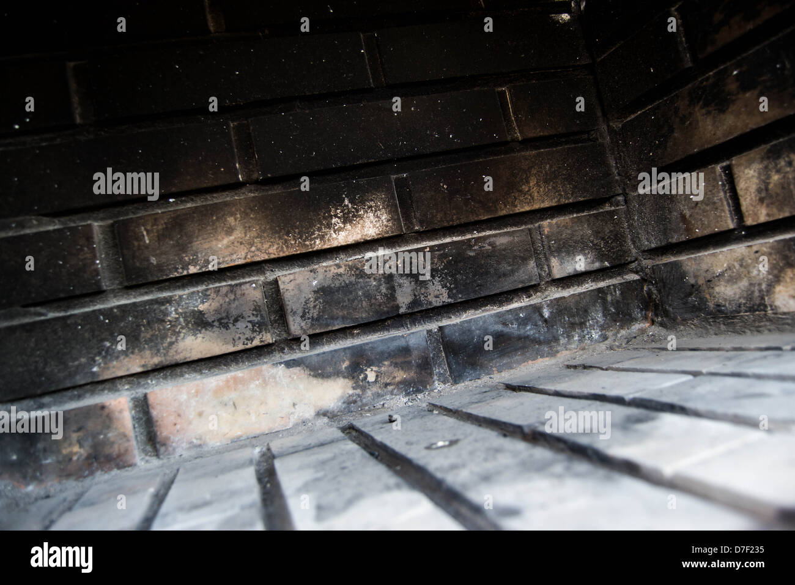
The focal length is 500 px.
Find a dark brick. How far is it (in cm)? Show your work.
Pixel: (223, 74)
Endpoints: (85, 86), (364, 60)
Span in the image = √((364 − 85)² + (86 − 60)²) = 280 px
True span ≈ 21.0 cm
Depth = focal length × true span / span in the image = 500 × 21.0 / 280 = 37.5 cm
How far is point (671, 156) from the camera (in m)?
0.38
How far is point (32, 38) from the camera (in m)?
0.36
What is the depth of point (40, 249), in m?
0.35
